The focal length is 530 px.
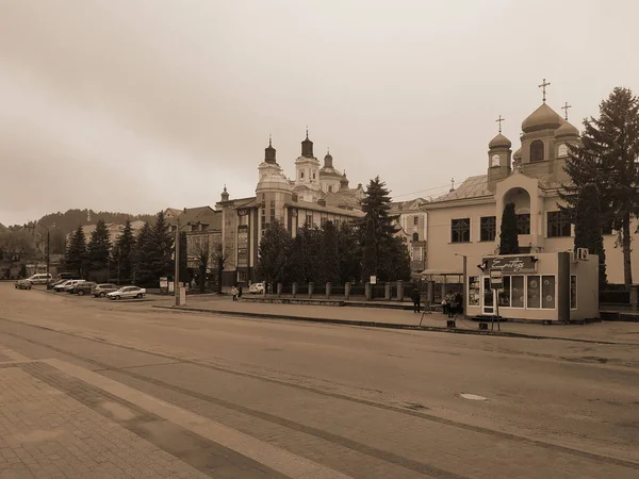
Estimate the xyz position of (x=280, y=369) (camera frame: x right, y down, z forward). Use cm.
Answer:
(-86, 289, 1166)

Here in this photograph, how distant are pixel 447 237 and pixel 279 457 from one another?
52621mm

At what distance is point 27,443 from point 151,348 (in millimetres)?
9174

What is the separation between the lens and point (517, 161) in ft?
201

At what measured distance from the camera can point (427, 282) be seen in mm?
41625

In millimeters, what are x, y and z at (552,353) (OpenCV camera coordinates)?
(6948, 3418, 15734)

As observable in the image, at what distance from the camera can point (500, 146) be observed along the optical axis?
59.4 meters

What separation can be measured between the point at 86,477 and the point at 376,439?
322cm

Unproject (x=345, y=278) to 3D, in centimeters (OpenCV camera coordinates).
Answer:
(297, 442, 5991)

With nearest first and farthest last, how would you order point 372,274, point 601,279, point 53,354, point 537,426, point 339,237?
1. point 537,426
2. point 53,354
3. point 601,279
4. point 372,274
5. point 339,237

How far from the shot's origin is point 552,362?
13914 mm

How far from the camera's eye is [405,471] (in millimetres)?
5324

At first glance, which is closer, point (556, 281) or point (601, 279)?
point (556, 281)

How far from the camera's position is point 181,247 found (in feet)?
249

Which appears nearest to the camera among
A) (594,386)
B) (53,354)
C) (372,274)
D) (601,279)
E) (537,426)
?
(537,426)

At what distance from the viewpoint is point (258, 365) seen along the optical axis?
12.2m

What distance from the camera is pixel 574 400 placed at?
353 inches

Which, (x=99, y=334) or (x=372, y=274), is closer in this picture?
(x=99, y=334)

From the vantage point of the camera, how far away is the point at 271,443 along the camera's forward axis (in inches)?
243

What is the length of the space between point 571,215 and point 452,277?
16.7 m

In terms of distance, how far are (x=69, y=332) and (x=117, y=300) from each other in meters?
35.3

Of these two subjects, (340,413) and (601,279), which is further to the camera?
(601,279)

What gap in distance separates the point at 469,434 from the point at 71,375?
774cm
